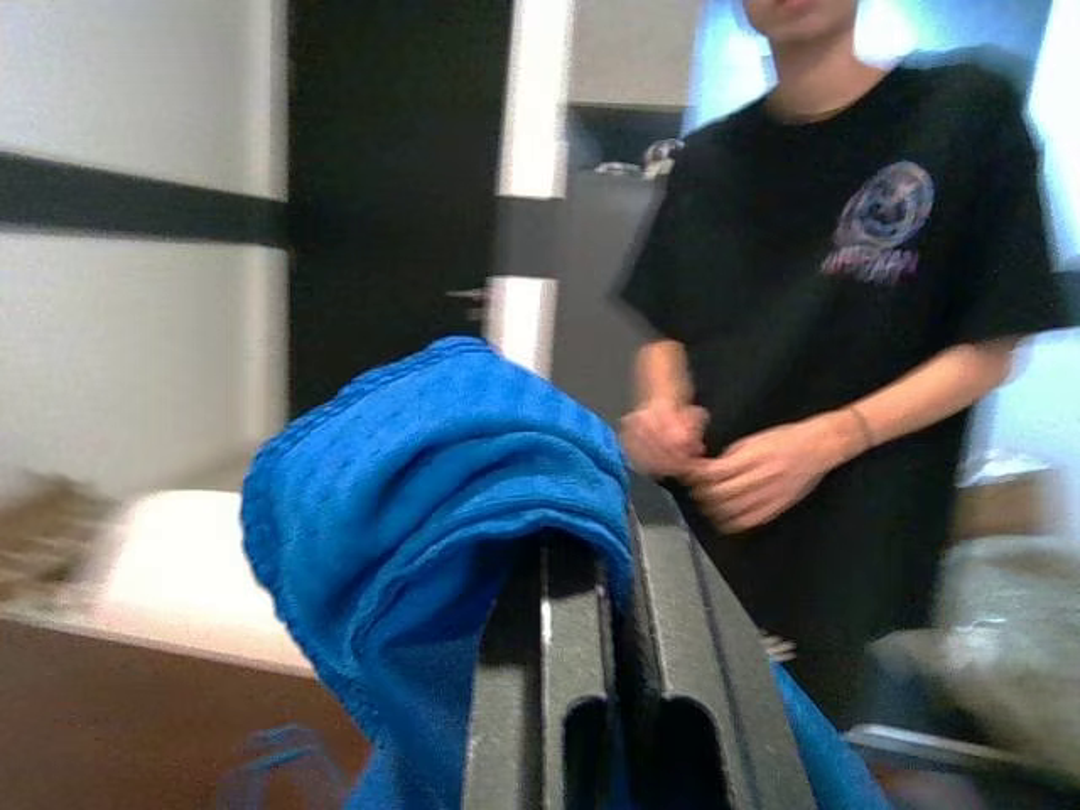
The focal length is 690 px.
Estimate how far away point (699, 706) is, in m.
0.07
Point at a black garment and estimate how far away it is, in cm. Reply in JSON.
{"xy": [815, 257], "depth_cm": 82.1}
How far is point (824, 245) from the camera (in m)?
0.82
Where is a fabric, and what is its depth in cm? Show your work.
Location: (392, 507)
Endpoints: (296, 637), (625, 501)
Span in the image = √((625 - 296)² + (637 - 501)²) = 356 px
Actual span ≈ 5.0 cm
Distance from the camera = focal length · actual span / span in the image = 690 · 5.0 / 356 = 9.7 cm
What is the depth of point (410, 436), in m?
0.09
